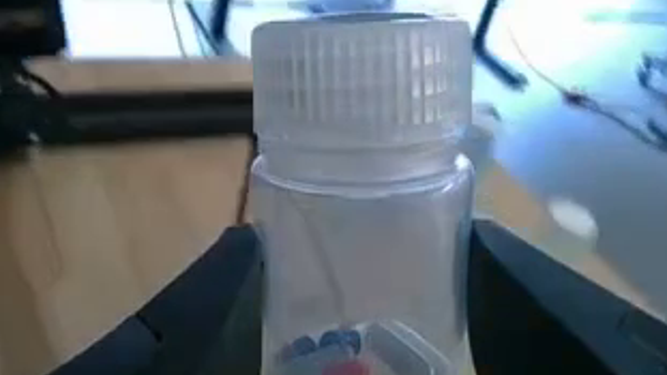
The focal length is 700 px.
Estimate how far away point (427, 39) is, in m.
0.093
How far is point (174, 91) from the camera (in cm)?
79.2
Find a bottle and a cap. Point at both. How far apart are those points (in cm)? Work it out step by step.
Bottle: at (361, 176), depth ≈ 9.6 cm
Cap: at (361, 76), depth ≈ 9.2 cm
Offset across the image ≈ 1.4 cm
Depth offset = 9.6 - 9.2 = 0.4 cm
Distance = √(offset across the image² + depth offset²) = √(1.4² + 0.4²) = 1.5 cm
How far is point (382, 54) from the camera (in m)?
0.091
